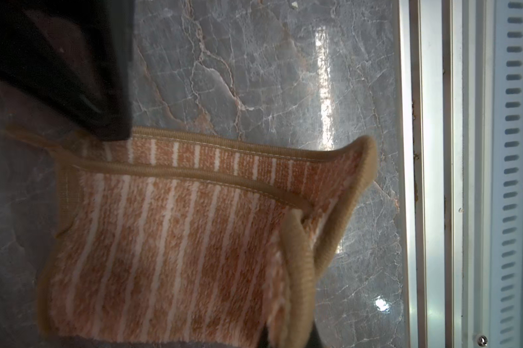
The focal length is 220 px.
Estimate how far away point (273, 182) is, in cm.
15.0
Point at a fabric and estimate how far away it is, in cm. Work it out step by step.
Position in the image: (202, 228)
Edges: (185, 340), (193, 134)
Apparent size = √((193 - 185)² + (340 - 134)²) = 206 px
Physical size ≈ 13.1 cm
Distance from the camera = focal length × physical size / apparent size = 220 × 13.1 / 206 = 14.0 cm
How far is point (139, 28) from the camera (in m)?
0.137
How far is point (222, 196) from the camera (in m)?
0.146
